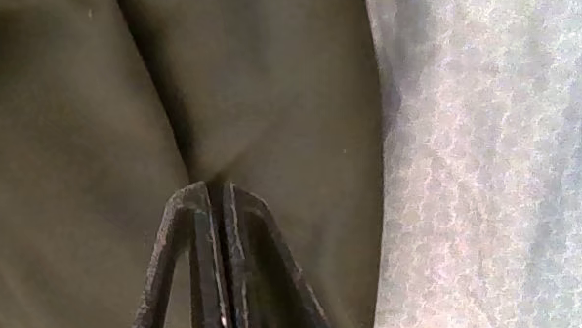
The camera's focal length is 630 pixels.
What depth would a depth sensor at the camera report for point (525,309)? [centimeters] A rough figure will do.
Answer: 26 centimeters.
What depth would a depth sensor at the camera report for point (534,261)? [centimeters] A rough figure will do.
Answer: 25 centimeters.
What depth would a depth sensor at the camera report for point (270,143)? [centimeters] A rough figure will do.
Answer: 20 centimeters.
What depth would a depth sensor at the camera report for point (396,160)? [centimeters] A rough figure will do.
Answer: 24 centimeters.
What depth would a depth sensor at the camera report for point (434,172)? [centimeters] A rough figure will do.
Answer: 24 centimeters.
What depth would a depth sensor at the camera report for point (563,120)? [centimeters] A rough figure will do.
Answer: 24 centimeters.
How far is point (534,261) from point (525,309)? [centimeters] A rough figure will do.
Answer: 2 centimeters.
